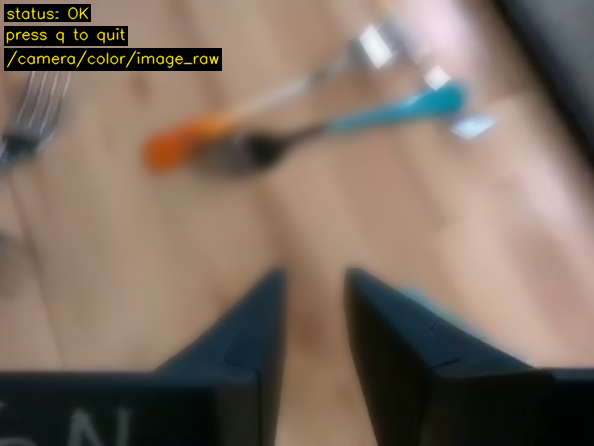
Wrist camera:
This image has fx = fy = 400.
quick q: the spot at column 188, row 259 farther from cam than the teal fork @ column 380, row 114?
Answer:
nope
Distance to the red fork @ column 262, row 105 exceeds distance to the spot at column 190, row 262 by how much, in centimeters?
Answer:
3.6
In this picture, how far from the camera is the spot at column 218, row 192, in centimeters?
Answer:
23.6
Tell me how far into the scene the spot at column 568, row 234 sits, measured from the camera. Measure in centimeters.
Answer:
28.2
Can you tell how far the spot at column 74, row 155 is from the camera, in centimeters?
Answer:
22.3
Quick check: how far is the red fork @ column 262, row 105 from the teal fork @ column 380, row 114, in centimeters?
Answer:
7.8
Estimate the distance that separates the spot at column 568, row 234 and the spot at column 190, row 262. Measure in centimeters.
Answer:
25.3
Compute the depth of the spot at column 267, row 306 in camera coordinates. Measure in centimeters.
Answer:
8.1
